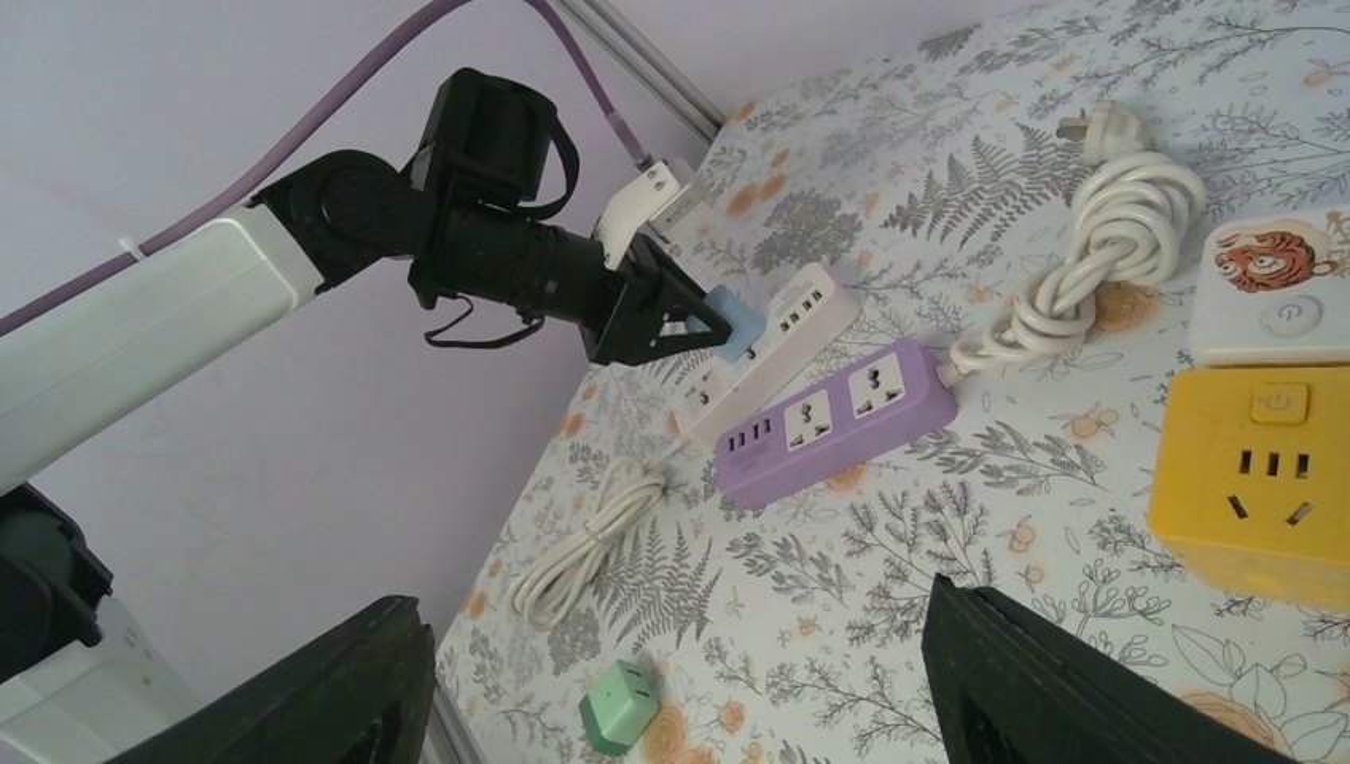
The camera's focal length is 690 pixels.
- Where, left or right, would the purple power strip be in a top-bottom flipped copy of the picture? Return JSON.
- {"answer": "right"}
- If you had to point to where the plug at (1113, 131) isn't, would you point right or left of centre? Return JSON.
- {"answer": "left"}
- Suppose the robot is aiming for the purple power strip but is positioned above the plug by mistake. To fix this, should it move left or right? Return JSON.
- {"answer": "left"}
